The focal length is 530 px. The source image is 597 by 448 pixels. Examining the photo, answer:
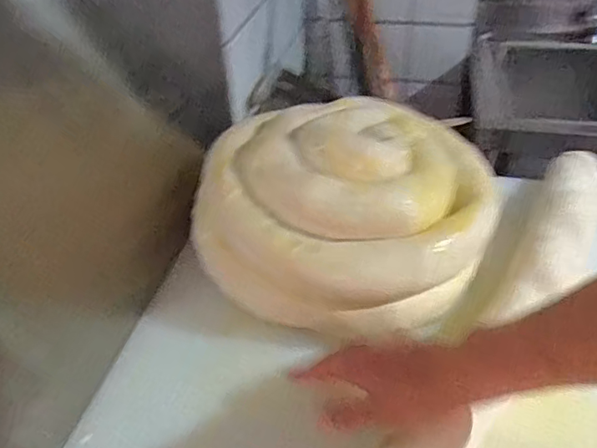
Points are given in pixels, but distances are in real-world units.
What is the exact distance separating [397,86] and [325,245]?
3.259 feet

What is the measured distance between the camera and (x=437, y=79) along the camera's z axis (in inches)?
55.36

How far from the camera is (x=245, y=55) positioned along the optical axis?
3.426 feet

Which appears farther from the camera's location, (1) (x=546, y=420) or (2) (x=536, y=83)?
(2) (x=536, y=83)

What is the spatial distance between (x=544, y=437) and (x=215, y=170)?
45.1cm

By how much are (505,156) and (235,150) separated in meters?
0.651

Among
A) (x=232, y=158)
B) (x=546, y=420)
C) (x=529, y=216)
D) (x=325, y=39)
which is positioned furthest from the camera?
(x=325, y=39)

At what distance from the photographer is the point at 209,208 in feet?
2.037

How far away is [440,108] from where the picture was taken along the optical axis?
1.466 m

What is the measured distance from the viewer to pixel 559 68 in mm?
1379

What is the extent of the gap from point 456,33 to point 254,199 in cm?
99.9

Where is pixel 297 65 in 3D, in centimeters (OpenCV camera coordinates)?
(-0.2, -41.8, 140.2)

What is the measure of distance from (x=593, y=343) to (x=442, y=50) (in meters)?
1.158

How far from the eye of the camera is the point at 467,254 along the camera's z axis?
56.2cm

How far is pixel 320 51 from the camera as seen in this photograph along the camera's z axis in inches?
53.94

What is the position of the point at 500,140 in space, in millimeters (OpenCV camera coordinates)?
(397, -165, 1043)

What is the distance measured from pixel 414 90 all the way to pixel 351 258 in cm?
100.6

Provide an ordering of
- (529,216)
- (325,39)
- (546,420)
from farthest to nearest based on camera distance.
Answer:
(325,39) → (529,216) → (546,420)

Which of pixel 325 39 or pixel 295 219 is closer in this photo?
pixel 295 219

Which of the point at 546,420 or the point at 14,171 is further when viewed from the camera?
the point at 14,171

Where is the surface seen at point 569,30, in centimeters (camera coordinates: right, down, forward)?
(72.6, -51.7, 142.1)

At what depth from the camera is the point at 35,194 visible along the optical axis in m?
0.650

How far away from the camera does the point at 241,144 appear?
0.648 m
